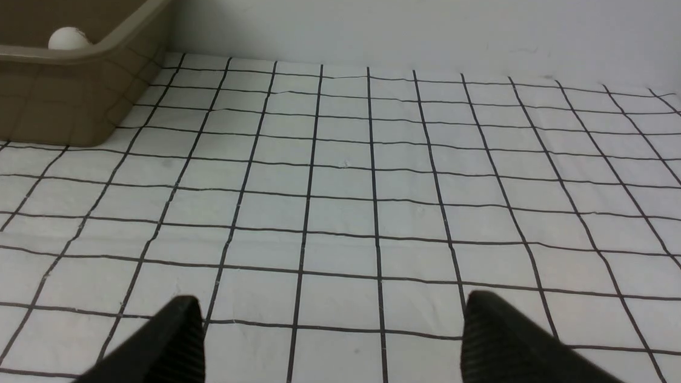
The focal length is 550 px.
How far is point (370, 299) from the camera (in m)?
0.314
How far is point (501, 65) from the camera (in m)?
0.562
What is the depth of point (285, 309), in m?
0.305
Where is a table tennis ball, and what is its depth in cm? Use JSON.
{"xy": [69, 37], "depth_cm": 46.4}
